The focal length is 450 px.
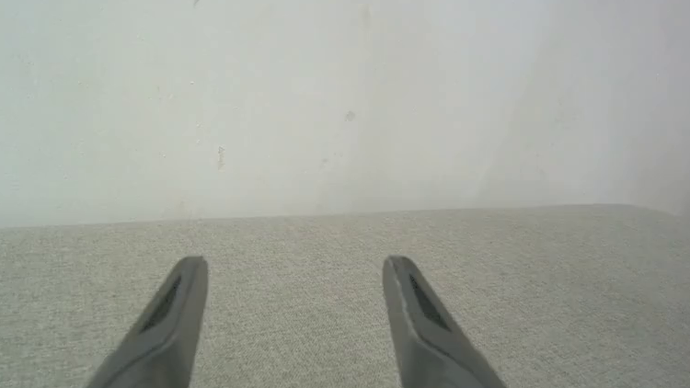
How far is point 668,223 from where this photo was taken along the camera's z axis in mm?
445

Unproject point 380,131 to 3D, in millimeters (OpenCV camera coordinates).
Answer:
(36, -65, 490)

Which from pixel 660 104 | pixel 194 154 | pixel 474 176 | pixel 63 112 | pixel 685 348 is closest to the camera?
pixel 685 348

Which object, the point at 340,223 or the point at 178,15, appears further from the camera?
the point at 178,15

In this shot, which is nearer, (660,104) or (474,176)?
(474,176)

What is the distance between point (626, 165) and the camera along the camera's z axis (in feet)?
2.392

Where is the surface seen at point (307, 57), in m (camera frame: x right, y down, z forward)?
(-0.035, -0.122, 0.418)

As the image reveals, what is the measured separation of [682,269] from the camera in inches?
13.41

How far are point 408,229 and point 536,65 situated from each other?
34.5cm

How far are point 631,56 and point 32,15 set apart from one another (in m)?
0.666

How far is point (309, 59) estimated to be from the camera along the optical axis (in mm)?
420

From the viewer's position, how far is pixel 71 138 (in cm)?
35.4

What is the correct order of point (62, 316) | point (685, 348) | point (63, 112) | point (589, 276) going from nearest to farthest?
point (62, 316) < point (685, 348) < point (589, 276) < point (63, 112)

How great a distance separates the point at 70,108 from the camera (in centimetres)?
34.5

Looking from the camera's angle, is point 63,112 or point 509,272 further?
point 63,112

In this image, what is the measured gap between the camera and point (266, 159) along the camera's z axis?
17.39 inches

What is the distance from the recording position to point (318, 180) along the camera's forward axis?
48.0 cm

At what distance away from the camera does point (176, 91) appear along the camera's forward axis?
1.239 feet

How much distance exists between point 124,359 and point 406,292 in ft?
0.177

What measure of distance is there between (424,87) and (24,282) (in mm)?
410

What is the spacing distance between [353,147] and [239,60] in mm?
150

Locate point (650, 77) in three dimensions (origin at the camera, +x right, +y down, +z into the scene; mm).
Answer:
(420, -159, 655)

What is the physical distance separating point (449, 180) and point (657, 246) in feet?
0.778
